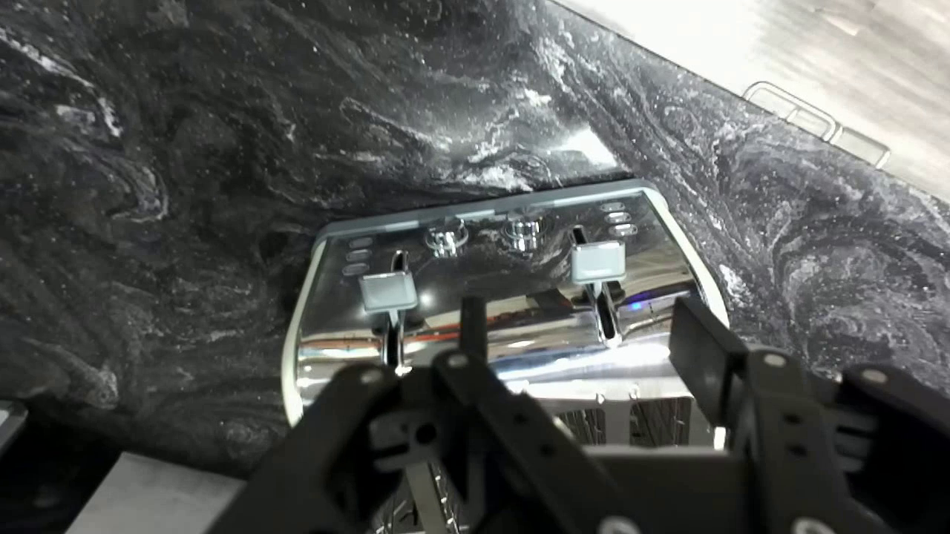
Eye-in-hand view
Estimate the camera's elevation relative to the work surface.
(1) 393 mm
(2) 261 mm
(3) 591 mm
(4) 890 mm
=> (1)
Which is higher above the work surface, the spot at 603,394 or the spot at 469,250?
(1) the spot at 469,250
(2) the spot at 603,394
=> (2)
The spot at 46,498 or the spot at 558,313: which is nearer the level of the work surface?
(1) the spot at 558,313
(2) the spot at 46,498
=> (2)
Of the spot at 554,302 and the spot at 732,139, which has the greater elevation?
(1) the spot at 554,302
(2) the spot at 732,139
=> (1)
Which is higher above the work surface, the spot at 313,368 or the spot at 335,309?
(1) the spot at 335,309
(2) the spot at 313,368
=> (2)
